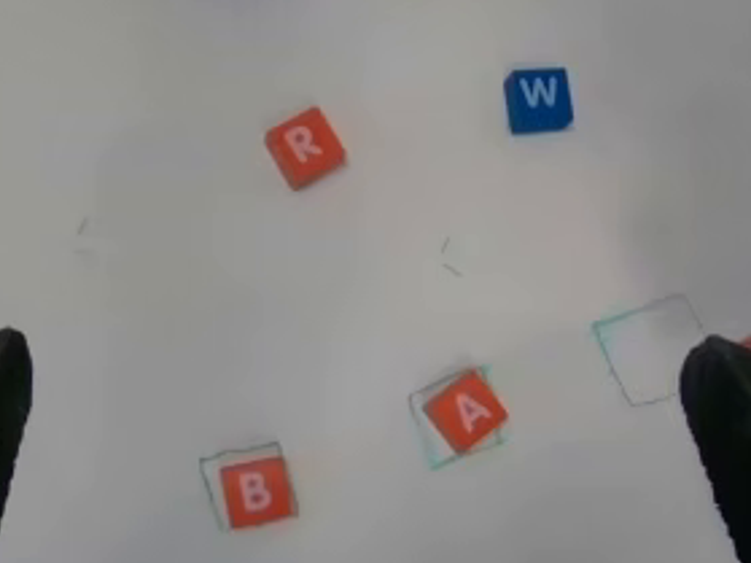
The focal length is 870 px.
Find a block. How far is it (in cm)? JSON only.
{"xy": [308, 152], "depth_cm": 43.6}
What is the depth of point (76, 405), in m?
0.425
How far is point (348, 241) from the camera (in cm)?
44.9
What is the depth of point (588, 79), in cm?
47.4
